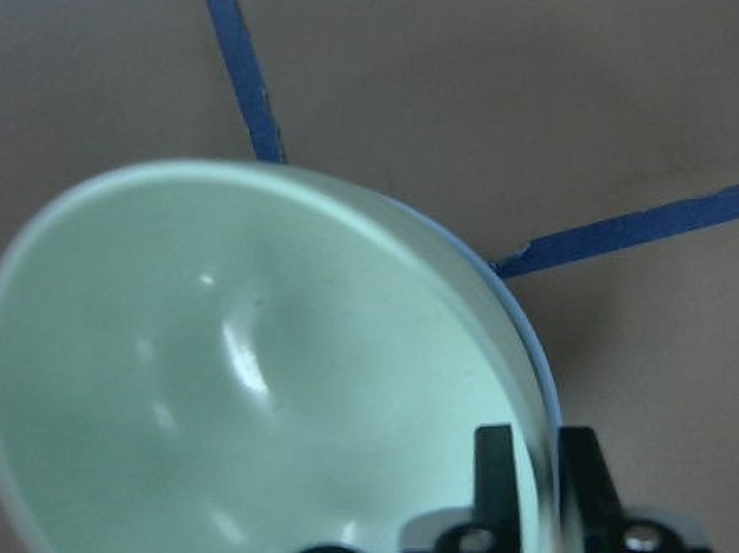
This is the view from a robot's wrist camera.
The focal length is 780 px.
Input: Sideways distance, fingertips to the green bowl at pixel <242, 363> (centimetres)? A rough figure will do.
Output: Left 7 centimetres
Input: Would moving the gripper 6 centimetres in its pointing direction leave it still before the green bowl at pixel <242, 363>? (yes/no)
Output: No
